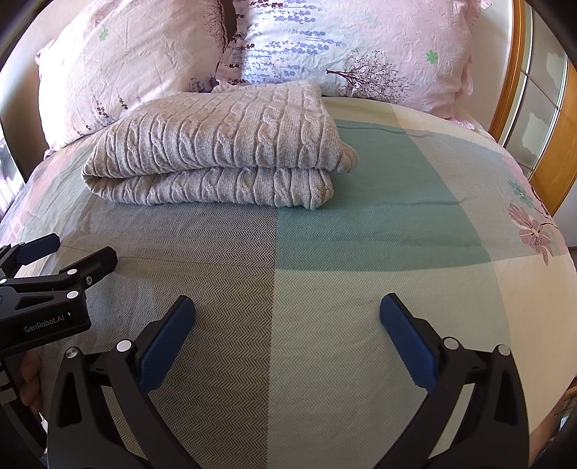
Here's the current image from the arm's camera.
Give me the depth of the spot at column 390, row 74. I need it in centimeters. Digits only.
27.0

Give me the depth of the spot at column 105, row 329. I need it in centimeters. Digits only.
9.0

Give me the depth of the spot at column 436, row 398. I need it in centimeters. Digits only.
4.7

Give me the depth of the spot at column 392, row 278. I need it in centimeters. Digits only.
13.0

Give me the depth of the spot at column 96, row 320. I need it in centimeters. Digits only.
9.2

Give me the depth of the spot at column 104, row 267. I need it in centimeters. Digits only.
9.9

